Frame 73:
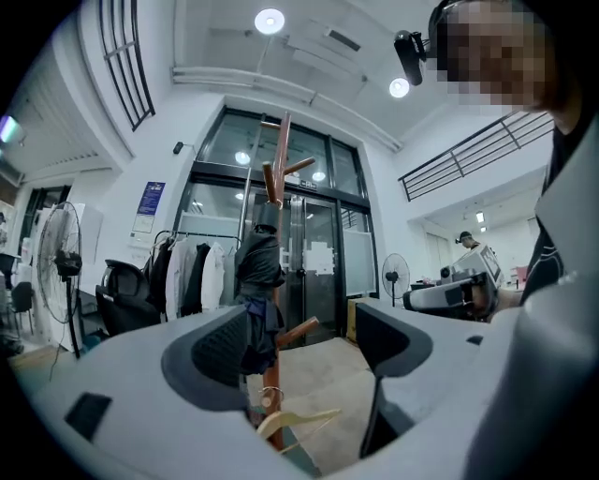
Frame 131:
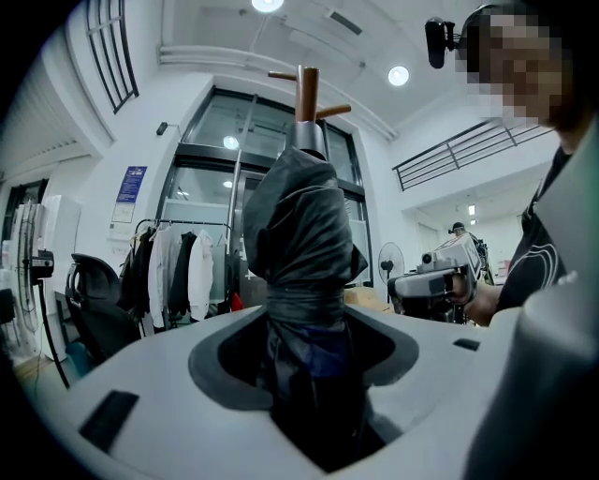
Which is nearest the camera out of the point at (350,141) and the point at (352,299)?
the point at (352,299)
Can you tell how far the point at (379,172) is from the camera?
about 2.90 meters
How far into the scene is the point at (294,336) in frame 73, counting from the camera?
about 0.23 meters
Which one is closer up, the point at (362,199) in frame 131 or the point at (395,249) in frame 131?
the point at (395,249) in frame 131
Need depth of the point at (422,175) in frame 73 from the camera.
about 2.79 meters
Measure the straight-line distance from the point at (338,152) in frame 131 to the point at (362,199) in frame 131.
about 1.26 meters
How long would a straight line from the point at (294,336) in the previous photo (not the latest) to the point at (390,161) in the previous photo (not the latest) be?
about 4.83 meters
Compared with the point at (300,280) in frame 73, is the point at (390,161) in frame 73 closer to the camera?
nope
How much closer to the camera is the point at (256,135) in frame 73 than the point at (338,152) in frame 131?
0.65 meters
